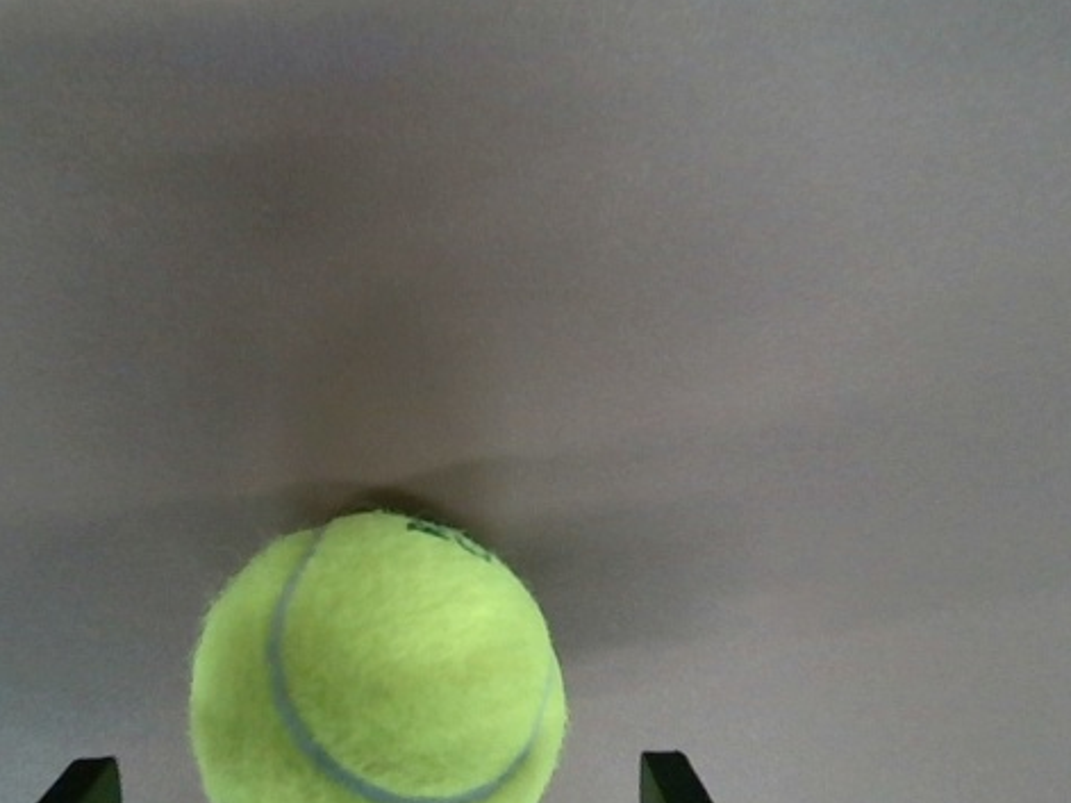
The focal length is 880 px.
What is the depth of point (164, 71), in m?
0.132
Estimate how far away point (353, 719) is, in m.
0.125
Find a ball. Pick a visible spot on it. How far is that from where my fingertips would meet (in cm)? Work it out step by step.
Where the fingertips would meet: pixel (381, 770), depth ≈ 16.4 cm
Ball: pixel (380, 704), depth ≈ 12.6 cm
Forward = object depth - fingertip depth = 12.6 - 16.4 = -3.8 cm
Right of the fingertips ≈ 0.2 cm
Down from the fingertips ≈ -2.3 cm
Total distance = √(forward² + right² + down²) = √((-3.8)² + 0.2² + (-2.3)²) = 4.4 cm
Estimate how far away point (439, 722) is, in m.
0.127
